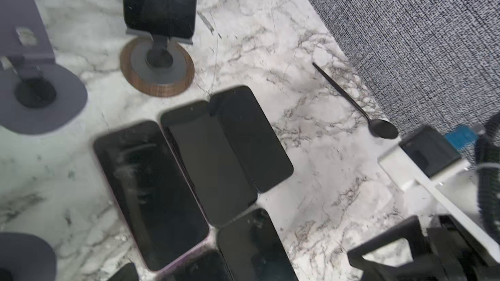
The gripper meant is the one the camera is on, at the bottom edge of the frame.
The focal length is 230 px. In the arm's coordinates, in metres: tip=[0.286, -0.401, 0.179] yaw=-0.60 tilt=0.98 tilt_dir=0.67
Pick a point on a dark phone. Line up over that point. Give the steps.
Dark phone: at (163, 216)
Where the gripper would land: (181, 270)
Error right in the image: about -0.025 m
Error up in the image: about 0.049 m
Image right, in the arm's axes = (cos(yaw), sin(yaw)) = (cos(-0.60), sin(-0.60)) = (0.825, -0.565)
Image up, in the arm's axes = (-sin(yaw), cos(yaw)) = (0.565, 0.825)
Move = error right * image right + error up * image up = -0.025 * (0.825, -0.565) + 0.049 * (0.565, 0.825) = (0.007, 0.055) m
New position = tip + move = (0.286, -0.401) + (0.007, 0.055) = (0.293, -0.346) m
Length of the move = sqrt(0.007^2 + 0.055^2) = 0.055 m
Already lined up (within 0.02 m)? 0.055 >= 0.02, so no
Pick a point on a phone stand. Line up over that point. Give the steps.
Phone stand: at (156, 65)
Where the gripper would land: (181, 270)
Error right in the image: about -0.060 m
Error up in the image: about 0.227 m
Image right, in the arm's axes = (cos(yaw), sin(yaw)) = (cos(-0.60), sin(-0.60)) = (0.825, -0.565)
Image up, in the arm's axes = (-sin(yaw), cos(yaw)) = (0.565, 0.825)
Move = error right * image right + error up * image up = -0.060 * (0.825, -0.565) + 0.227 * (0.565, 0.825) = (0.079, 0.221) m
New position = tip + move = (0.286, -0.401) + (0.079, 0.221) = (0.365, -0.180) m
Length of the move = sqrt(0.079^2 + 0.221^2) = 0.235 m
Already lined up (within 0.02 m)? 0.235 >= 0.02, so no
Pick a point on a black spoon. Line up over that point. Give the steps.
Black spoon: at (381, 128)
Where the gripper would land: (181, 270)
Error right in the image: about 0.346 m
Error up in the image: about 0.222 m
Image right, in the arm's axes = (cos(yaw), sin(yaw)) = (cos(-0.60), sin(-0.60)) = (0.825, -0.565)
Image up, in the arm's axes = (-sin(yaw), cos(yaw)) = (0.565, 0.825)
Move = error right * image right + error up * image up = 0.346 * (0.825, -0.565) + 0.222 * (0.565, 0.825) = (0.411, -0.012) m
New position = tip + move = (0.286, -0.401) + (0.411, -0.012) = (0.697, -0.413) m
Length of the move = sqrt(0.411^2 + (-0.012)^2) = 0.411 m
Already lined up (within 0.02 m)? 0.411 >= 0.02, so no
